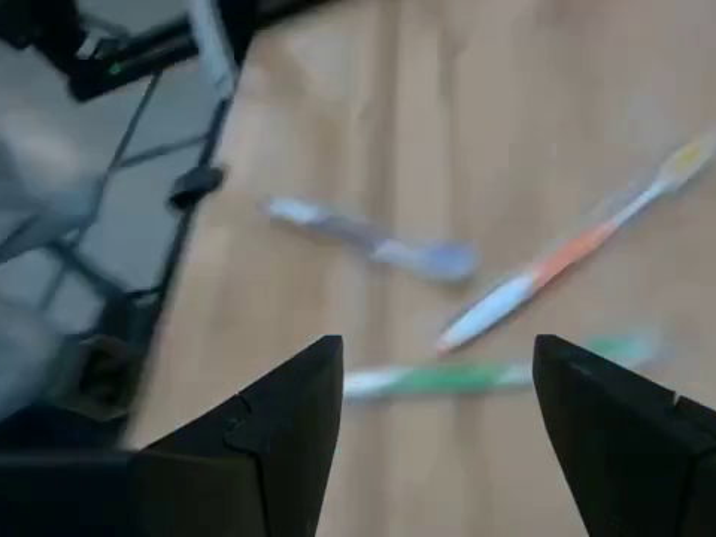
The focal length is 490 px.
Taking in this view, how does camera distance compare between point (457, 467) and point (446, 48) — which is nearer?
point (457, 467)

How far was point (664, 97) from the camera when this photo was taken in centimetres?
27.7

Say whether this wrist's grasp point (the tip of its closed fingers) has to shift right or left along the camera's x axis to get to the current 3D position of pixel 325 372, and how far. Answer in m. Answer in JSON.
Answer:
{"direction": "left", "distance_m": 0.024}

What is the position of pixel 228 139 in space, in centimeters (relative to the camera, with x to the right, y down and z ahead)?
(-12.1, -12.2, 46.5)

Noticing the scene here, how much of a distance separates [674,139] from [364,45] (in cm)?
28.8

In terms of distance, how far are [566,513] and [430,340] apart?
10.5 centimetres

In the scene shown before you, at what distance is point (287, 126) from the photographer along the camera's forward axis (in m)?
0.434

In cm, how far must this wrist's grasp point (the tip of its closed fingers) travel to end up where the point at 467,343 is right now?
15.3

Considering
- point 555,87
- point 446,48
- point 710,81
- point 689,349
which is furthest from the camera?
point 446,48

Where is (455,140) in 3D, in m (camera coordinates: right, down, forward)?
(0.069, -0.089, 0.335)

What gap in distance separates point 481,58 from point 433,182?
12.2cm

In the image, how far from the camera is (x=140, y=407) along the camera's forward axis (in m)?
0.335

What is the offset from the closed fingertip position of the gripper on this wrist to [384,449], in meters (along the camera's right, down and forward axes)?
(-0.005, 0.074, 0.138)

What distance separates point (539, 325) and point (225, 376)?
0.647 feet

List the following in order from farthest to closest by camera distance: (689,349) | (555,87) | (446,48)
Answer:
(446,48) → (555,87) → (689,349)

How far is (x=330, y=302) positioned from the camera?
310 millimetres

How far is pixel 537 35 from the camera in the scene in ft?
1.163

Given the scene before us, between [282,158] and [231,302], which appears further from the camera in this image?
[282,158]

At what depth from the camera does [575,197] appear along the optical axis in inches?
10.62

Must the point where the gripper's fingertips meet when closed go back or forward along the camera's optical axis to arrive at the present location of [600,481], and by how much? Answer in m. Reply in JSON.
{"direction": "back", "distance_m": 0.032}

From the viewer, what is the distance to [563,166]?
284mm

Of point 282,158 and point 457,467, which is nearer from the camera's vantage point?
point 457,467

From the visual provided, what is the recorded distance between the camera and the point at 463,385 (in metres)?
0.244

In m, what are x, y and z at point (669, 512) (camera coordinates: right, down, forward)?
(0.040, 0.032, 0.059)

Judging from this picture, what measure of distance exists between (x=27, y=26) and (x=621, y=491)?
2.316ft

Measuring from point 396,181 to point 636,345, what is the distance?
189 mm

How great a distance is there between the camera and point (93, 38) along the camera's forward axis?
617 millimetres
